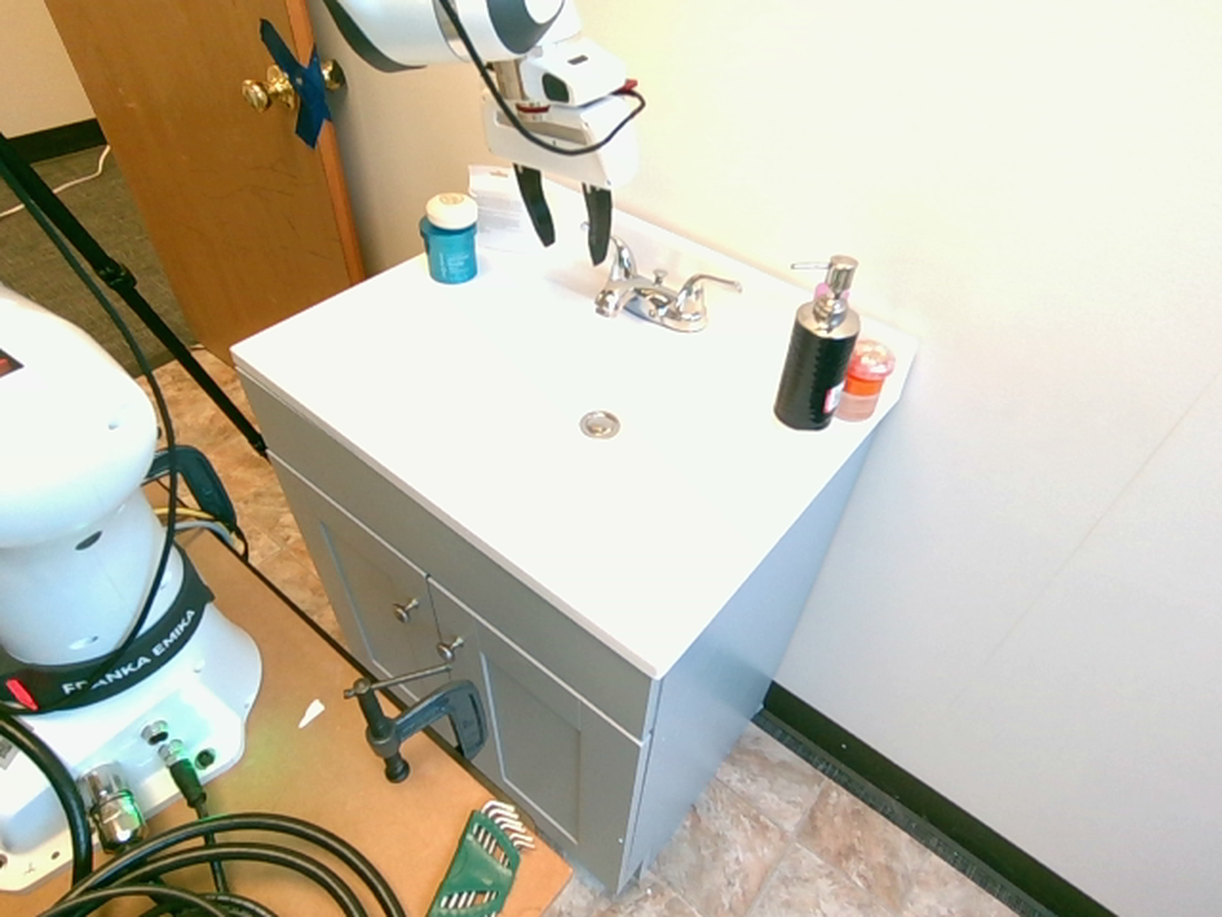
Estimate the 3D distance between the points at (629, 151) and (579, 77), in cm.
7.8
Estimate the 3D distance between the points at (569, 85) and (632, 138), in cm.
7.6
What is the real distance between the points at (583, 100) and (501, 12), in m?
0.11
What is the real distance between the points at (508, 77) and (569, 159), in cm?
8.9
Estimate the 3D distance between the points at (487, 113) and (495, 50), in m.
0.20
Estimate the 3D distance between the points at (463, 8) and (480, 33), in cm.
2.0
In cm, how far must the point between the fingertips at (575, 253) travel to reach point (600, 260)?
4.8
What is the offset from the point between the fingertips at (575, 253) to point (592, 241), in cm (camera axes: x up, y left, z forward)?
-0.3, -2.0, -5.3
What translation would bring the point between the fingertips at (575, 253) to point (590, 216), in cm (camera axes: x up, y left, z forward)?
1.6, -1.9, -7.4
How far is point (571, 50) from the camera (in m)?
0.67
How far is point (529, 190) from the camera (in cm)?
80.9
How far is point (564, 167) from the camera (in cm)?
73.3
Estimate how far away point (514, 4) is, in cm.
55.9
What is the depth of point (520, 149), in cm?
77.0
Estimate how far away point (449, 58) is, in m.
0.61
